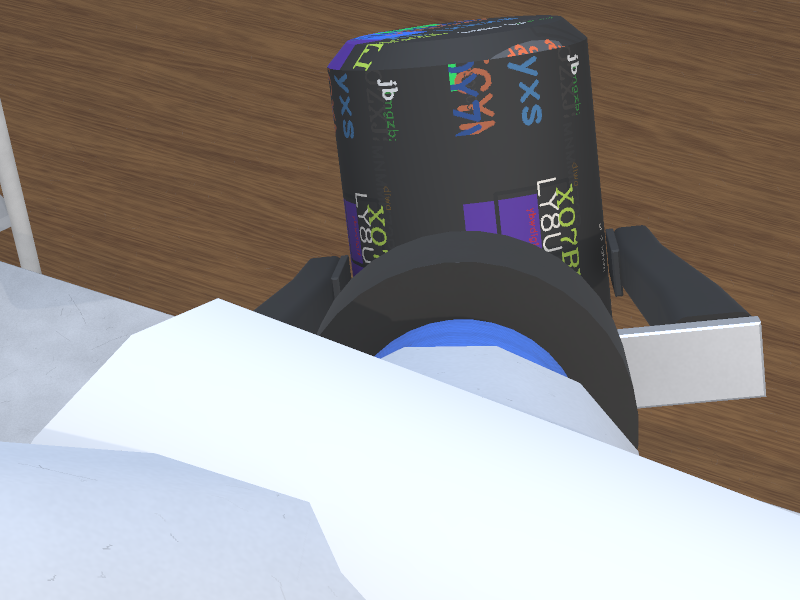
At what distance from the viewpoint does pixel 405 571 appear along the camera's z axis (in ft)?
0.599

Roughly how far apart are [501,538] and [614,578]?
0.013m

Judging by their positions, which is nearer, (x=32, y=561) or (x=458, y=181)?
(x=32, y=561)

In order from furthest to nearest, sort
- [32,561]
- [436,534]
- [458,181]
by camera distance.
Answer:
[458,181]
[436,534]
[32,561]

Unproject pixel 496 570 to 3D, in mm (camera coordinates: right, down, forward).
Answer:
(10, 28, 182)

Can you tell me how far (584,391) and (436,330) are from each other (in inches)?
2.18

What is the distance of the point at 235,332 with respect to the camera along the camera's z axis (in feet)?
0.711

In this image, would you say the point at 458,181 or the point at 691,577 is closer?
the point at 691,577

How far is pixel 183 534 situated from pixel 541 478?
4.1cm

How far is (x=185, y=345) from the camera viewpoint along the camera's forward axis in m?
0.210

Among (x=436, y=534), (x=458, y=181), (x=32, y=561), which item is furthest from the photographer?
(x=458, y=181)

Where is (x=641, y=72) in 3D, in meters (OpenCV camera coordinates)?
(0.369, -0.347, 2.657)

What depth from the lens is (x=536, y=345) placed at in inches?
12.93

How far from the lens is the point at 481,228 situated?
456 mm

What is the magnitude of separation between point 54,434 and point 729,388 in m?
0.198

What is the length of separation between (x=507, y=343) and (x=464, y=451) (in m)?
0.123

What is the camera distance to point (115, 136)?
2.587 meters

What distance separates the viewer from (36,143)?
2582mm

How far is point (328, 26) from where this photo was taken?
2.780 m

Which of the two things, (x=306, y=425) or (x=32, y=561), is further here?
(x=306, y=425)

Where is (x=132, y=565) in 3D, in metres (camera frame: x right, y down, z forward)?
(-0.026, 0.026, 0.171)

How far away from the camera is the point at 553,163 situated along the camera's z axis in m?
0.460
